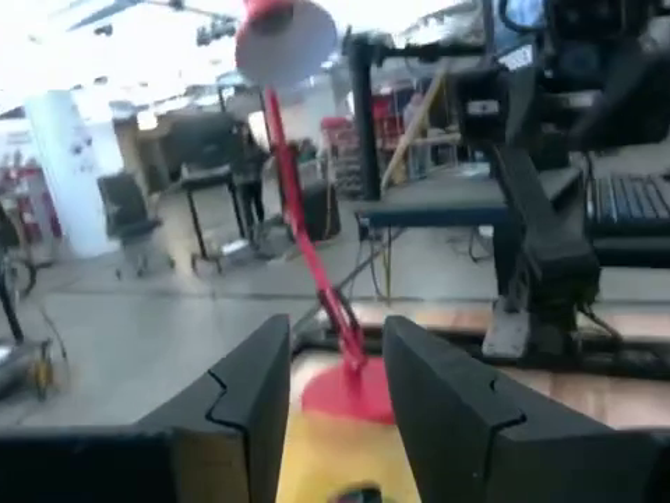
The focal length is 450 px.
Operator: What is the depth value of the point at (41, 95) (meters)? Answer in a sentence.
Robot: In this image, the depth of the point at (41, 95) is roughly 3.98 m.
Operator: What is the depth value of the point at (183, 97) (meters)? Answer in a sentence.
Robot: In this image, the depth of the point at (183, 97) is roughly 4.43 m.
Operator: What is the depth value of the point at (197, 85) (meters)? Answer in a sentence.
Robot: In this image, the depth of the point at (197, 85) is roughly 4.41 m.
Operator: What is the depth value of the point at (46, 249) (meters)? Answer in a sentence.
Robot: In this image, the depth of the point at (46, 249) is roughly 4.29 m.
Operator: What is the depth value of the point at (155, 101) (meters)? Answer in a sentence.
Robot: In this image, the depth of the point at (155, 101) is roughly 4.40 m.
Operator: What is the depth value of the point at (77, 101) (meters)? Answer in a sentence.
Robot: In this image, the depth of the point at (77, 101) is roughly 4.19 m.
